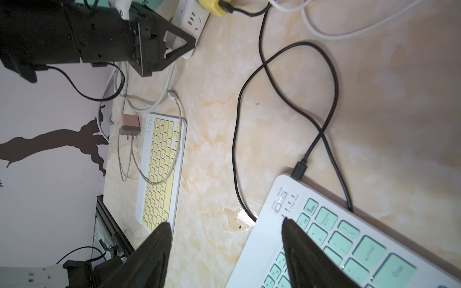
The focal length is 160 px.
If arms enter from the left and right edges of the photo and the nearer arm always does the grasp, should the left arm take the green keyboard near (349, 236)? No
If someone accidentally deleted half the image and the part of the green keyboard near (349, 236) vanished, which half went, right or left? Right
